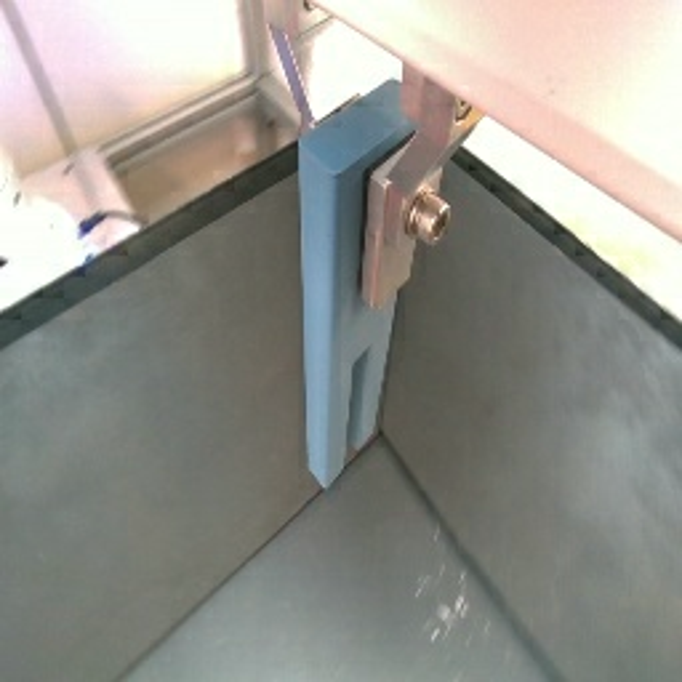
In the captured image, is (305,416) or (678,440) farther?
(305,416)

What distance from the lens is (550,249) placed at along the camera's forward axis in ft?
1.13

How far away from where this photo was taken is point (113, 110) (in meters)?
0.75

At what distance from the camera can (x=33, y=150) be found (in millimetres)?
707

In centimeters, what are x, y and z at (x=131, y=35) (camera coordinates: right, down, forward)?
(-34.7, -40.0, 71.4)

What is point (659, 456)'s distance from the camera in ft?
0.97

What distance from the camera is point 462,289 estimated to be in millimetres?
384

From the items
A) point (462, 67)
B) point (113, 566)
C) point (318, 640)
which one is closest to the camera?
point (462, 67)

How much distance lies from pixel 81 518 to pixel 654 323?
43.9 cm

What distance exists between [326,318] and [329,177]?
0.05 m

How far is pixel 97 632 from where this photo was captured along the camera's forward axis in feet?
1.05

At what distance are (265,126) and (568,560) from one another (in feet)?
2.55

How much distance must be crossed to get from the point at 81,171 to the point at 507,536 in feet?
2.25

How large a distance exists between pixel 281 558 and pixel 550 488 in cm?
23.4

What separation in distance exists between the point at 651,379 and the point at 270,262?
0.988ft

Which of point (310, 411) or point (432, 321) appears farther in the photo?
point (432, 321)

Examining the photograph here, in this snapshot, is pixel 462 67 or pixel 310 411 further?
pixel 310 411

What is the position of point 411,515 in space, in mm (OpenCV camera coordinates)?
(74, 122, 394)

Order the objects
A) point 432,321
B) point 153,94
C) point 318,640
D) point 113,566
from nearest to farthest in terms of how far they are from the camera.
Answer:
point 113,566, point 318,640, point 432,321, point 153,94

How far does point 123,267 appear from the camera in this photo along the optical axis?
12.55 inches

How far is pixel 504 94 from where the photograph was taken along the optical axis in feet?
0.24

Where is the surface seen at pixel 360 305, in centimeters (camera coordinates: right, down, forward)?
(1.1, -1.1, 16.1)

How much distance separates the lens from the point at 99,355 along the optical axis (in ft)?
1.01
